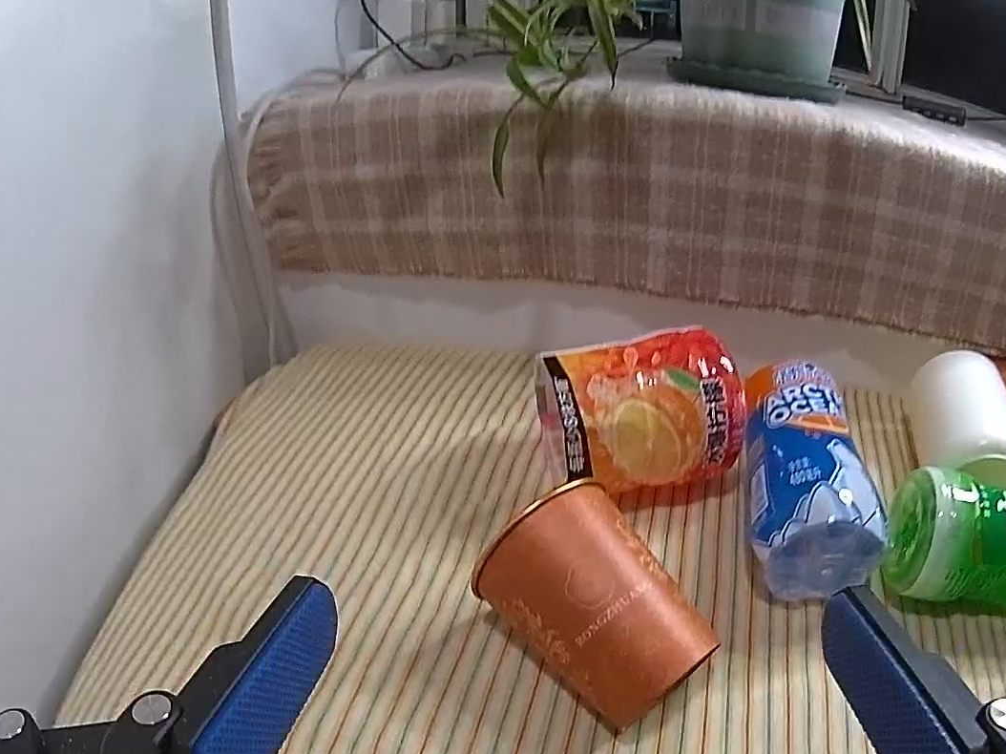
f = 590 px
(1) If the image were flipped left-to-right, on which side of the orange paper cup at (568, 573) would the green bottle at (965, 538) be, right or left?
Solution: left
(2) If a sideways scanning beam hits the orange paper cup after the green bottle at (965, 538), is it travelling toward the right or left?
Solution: left
